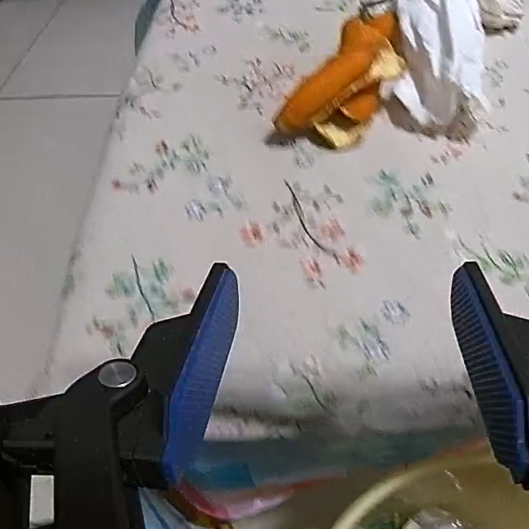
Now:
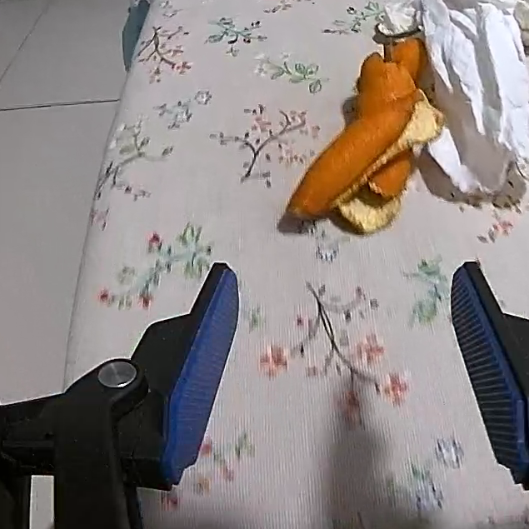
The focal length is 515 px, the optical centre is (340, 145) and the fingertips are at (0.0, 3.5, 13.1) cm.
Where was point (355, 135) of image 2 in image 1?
[331, 68]
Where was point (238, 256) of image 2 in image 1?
[230, 159]
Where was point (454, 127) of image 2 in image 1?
[416, 76]
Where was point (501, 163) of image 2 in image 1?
[452, 97]
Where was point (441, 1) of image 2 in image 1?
out of view
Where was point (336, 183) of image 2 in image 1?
[312, 103]
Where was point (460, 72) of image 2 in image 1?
[423, 33]
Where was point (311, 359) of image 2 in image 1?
[284, 235]
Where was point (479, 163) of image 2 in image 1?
[435, 104]
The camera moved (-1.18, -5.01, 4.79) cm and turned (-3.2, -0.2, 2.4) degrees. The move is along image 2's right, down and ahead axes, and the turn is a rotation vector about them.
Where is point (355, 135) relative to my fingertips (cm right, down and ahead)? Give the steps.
Same point in image 1: (331, 68)
Lens distortion: small
Corrected for the turn = (331, 68) rotated by (3.2, 0.2, -2.4) degrees = (329, 39)
Shift in y = 39 − 135 = -96 px
Pixels from centre = 39 − 145 = -106 px
Depth = (focal length × move down − pixels from centre × move ahead) ÷ shift = (515 × (-5.01) − (-106) × 4.79) ÷ (-96) = (-2580.15 − (-507.74)) ÷ (-96) = -2072.41 ÷ (-96) = 21.6 cm
Right of the camera = (x − centre x) × depth ÷ focal length = (355 − 340) × 21.6 ÷ 515 = 0.6 cm
Down from the camera = (y − centre y) × depth ÷ focal length = (135 − 145) × 21.6 ÷ 515 = -0.4 cm
From the fingertips = (right, down, depth) − fingertips = (0.6, -0.4, 21.6) − (0.0, 3.5, 13.1) = (0.6, -3.9, 8.5) cm
Would closing now pinch that exact spot? no
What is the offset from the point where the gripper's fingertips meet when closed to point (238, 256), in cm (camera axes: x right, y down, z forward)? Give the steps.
Same point in image 1: (230, 159)
Lens distortion: small
Corrected for the turn = (230, 159) rotated by (3.2, 0.2, -2.4) degrees = (232, 135)
Shift in y = 135 − 256 = -121 px
Pixels from centre = 135 − 145 = -10 px
Depth = (focal length × move down − pixels from centre × move ahead) ÷ shift = (515 × (-5.01) − (-10) × 4.79) ÷ (-121) = (-2580.15 − (-47.9)) ÷ (-121) = -2532.25 ÷ (-121) = 20.9 cm
Right of the camera = (x − centre x) × depth ÷ focal length = (238 − 340) × 20.9 ÷ 515 = -4.1 cm
Down from the camera = (y − centre y) × depth ÷ focal length = (256 − 145) × 20.9 ÷ 515 = 4.5 cm
From the fingertips = (right, down, depth) − fingertips = (-4.1, 4.5, 20.9) − (0.0, 3.5, 13.1) = (-4.1, 1.0, 7.8) cm
Would closing now pinch that exact spot? no
